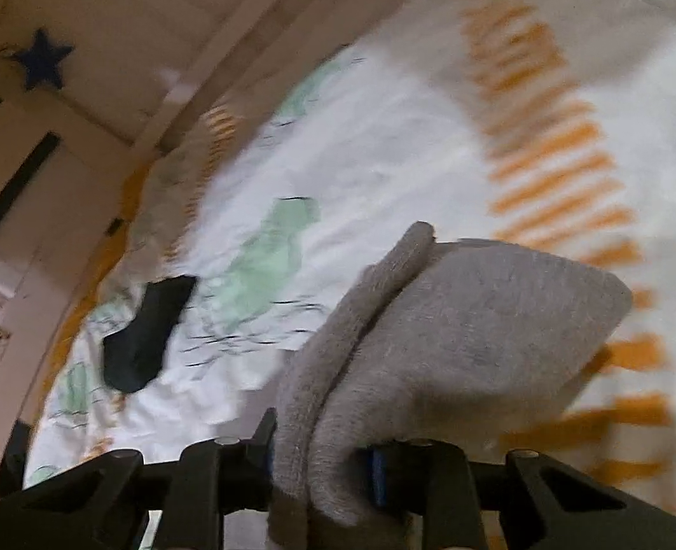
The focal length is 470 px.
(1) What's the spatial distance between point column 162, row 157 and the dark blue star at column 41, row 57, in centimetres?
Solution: 57.6cm.
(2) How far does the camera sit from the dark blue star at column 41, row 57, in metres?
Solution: 1.220m.
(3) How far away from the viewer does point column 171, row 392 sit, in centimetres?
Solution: 64.2cm.
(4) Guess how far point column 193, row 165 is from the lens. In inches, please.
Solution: 50.2in.
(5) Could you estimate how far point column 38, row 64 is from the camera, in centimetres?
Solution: 123.6cm.
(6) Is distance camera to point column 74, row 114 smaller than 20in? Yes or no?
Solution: No.
